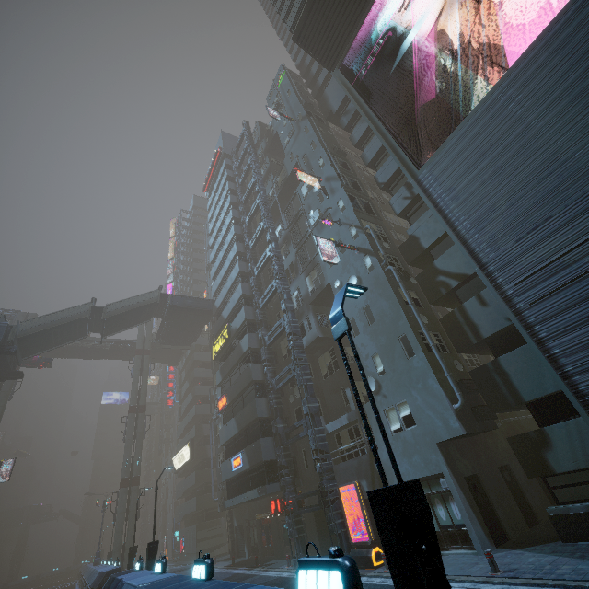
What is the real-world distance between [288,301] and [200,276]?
139 feet

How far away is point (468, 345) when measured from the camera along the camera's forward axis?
14469 millimetres

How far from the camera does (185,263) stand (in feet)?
213

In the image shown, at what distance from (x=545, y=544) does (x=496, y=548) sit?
1.76m

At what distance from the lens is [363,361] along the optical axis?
18.2 meters

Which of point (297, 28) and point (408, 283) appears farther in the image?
point (297, 28)

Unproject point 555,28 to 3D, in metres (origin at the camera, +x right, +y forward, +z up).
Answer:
(9.40, 10.61, 9.60)

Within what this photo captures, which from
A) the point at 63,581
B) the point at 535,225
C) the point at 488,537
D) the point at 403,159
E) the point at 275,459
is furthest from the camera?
the point at 63,581

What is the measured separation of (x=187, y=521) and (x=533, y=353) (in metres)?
52.7

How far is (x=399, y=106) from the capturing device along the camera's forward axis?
122ft

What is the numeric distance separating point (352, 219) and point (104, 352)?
46808mm

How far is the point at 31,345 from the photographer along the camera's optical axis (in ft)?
95.0

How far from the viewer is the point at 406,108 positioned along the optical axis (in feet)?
125

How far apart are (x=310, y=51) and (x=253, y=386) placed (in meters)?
27.7

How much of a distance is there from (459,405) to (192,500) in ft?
134

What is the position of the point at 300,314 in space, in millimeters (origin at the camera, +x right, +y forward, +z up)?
(513, 25266, -1698)

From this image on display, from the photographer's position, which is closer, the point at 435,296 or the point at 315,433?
the point at 435,296

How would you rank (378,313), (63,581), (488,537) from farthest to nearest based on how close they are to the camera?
(63,581)
(378,313)
(488,537)

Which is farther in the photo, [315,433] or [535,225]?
[315,433]

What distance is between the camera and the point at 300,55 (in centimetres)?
3694

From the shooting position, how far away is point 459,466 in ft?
44.3

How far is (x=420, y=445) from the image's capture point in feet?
46.8

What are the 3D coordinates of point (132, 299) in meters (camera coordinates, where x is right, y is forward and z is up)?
(-19.06, 34.75, -0.60)
